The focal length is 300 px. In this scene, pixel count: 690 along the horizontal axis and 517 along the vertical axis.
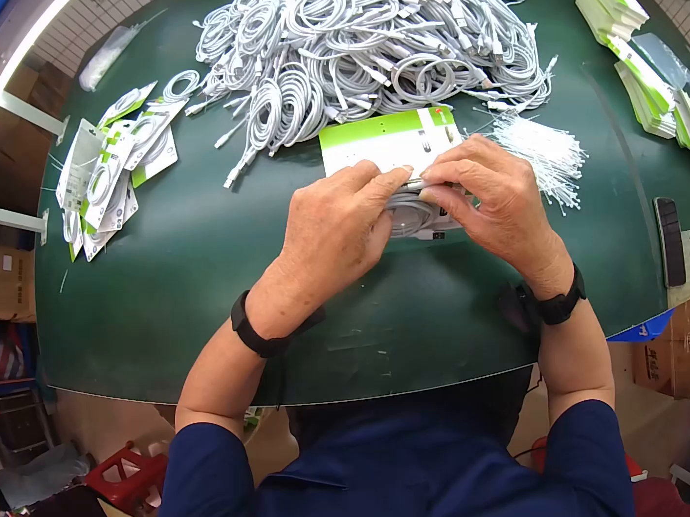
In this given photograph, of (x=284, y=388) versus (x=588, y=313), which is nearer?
(x=588, y=313)

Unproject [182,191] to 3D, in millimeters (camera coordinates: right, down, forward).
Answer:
(-267, -111, 438)

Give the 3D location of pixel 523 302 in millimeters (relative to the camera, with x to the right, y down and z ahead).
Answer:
(187, 44, 276)

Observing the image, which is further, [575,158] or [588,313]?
[575,158]

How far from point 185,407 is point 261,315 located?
17.2 centimetres

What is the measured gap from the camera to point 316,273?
0.820 feet

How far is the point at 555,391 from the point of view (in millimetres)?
291

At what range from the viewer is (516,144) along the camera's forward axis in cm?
35.9

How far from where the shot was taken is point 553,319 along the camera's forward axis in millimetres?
260

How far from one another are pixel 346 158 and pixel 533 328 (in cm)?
30.8

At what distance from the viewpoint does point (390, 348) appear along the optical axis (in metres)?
0.36

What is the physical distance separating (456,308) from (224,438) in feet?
1.04

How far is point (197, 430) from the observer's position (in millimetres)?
257

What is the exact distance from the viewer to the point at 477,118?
1.320 feet

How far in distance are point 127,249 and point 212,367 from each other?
1.029 ft

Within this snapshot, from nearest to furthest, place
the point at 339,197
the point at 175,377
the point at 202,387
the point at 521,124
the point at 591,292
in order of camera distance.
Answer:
1. the point at 339,197
2. the point at 202,387
3. the point at 591,292
4. the point at 521,124
5. the point at 175,377

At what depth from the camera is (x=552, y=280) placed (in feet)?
0.77

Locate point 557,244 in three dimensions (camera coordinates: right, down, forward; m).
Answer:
(0.204, -0.016, 0.239)

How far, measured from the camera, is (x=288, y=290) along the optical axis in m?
0.26

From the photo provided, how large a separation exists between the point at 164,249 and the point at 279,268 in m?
0.28

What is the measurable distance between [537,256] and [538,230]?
24 millimetres

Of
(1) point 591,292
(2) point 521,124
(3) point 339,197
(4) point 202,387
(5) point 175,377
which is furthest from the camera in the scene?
(5) point 175,377

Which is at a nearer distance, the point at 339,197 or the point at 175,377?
the point at 339,197
